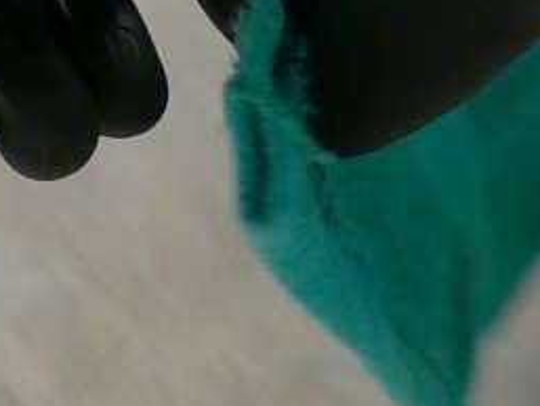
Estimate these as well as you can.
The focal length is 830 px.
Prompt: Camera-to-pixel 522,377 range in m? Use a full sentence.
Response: Pixel 522,377 sits 0.563 m from the camera.

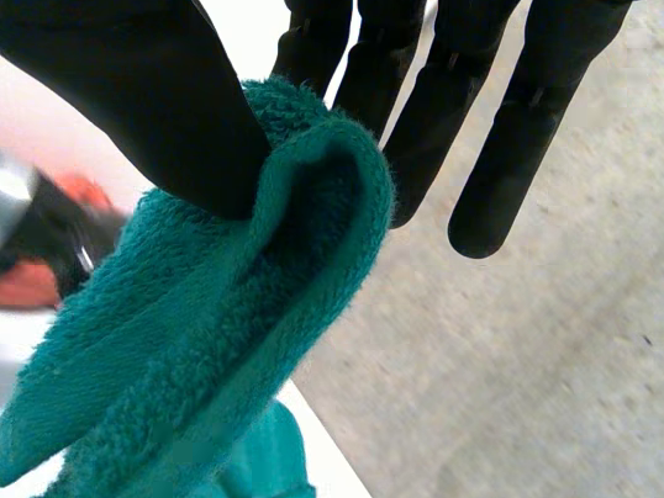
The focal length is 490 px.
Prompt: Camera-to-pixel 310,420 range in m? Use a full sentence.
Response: Pixel 310,420 sits 0.793 m from the camera.

